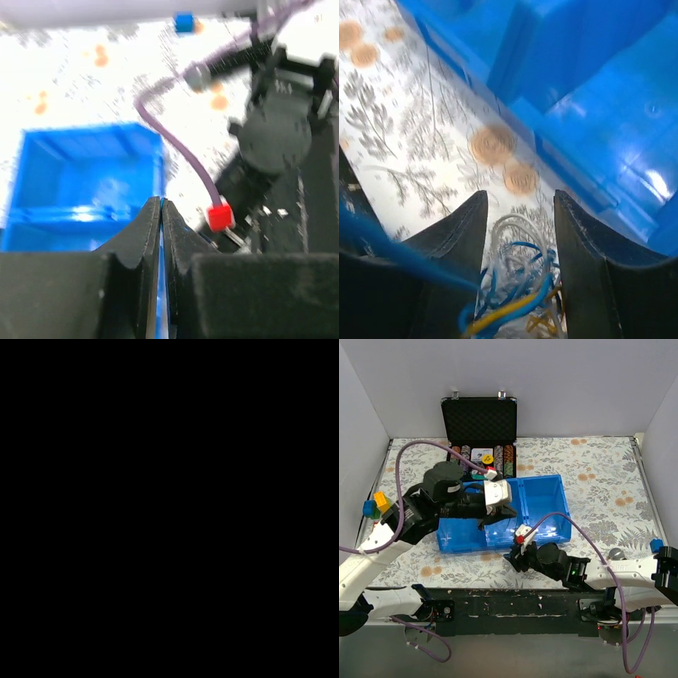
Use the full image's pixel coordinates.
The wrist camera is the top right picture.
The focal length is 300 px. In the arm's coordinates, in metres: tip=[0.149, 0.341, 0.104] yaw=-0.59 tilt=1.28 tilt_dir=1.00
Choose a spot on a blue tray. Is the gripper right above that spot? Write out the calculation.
Blue tray: at (622, 126)
Where the gripper would land: (527, 231)
Gap right in the image: about 0.084 m
Gap up in the image: about 0.091 m
Image right, in the arm's axes = (cos(yaw), sin(yaw)) = (cos(-0.59), sin(-0.59)) = (0.831, -0.556)
Image up, in the arm's axes = (-sin(yaw), cos(yaw)) = (0.556, 0.831)
Move = gap right * image right + gap up * image up = 0.084 * (0.831, -0.556) + 0.091 * (0.556, 0.831) = (0.120, 0.029) m
Goal = tip + move = (0.149, 0.341) + (0.120, 0.029) = (0.269, 0.370) m
Distance to move = sqrt(0.120^2 + 0.029^2) = 0.123 m
Lined up (within 0.02 m)? 0.123 >= 0.02, so no
